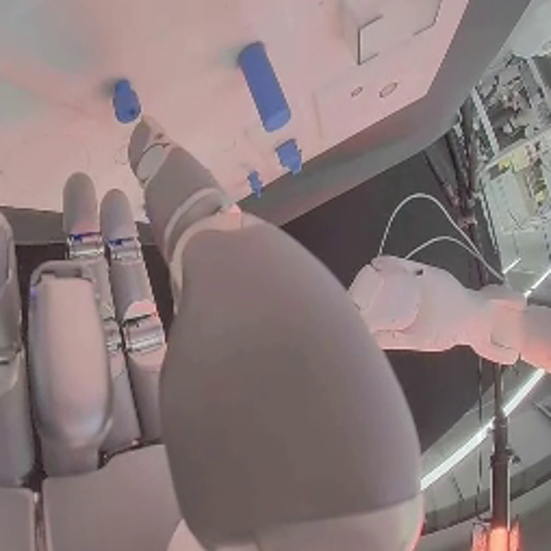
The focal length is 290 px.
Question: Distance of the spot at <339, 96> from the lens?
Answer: Roughly 25.6 cm.

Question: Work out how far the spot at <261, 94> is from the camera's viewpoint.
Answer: It's about 14.1 cm away.

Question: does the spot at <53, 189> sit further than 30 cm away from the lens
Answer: No.

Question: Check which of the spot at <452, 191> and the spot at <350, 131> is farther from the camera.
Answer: The spot at <452, 191> is farther.

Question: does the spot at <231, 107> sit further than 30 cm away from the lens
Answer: No.

